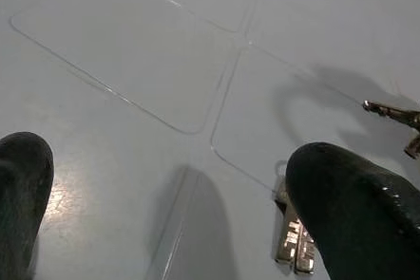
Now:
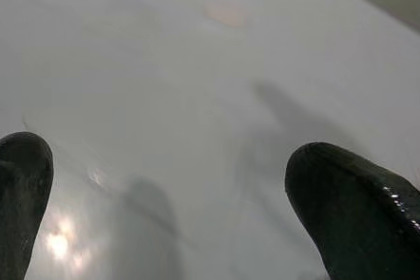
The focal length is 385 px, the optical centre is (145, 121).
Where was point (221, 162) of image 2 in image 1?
[209, 68]
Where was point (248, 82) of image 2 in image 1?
[237, 4]
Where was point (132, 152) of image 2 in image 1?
[121, 54]
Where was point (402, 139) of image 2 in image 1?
[386, 61]
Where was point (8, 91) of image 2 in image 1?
out of view
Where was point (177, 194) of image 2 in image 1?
[165, 90]
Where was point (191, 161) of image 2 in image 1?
[179, 65]
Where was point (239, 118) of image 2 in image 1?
[228, 33]
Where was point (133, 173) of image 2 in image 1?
[122, 71]
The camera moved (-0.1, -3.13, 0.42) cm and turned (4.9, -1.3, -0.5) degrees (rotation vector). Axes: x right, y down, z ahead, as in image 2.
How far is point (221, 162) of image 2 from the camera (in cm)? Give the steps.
In image 1: (209, 68)
Lens distortion: small
Corrected for the turn = (209, 68) rotated by (-4.9, 1.3, 0.5) degrees = (218, 102)
Shift in y = 102 - 162 = -60 px
Pixels from centre = 102 - 121 = -19 px
Depth = (focal length * move down - pixels from centre * move ahead) / shift = (385 * (-3.13) - (-19) * 0.42) / (-60) = (-1205.05 - (-7.98)) / (-60) = -1197.07 / (-60) = 20.0 cm
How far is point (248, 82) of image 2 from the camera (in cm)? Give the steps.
In image 1: (237, 4)
Lens distortion: small
Corrected for the turn = (237, 4) rotated by (-4.9, 1.3, 0.5) degrees = (245, 39)
Shift in y = 39 - 82 = -43 px
Pixels from centre = 39 - 121 = -82 px
Depth = (focal length * move down - pixels from centre * move ahead) / shift = (385 * (-3.13) - (-82) * 0.42) / (-43) = (-1205.05 - (-34.44)) / (-43) = -1170.61 / (-43) = 27.2 cm
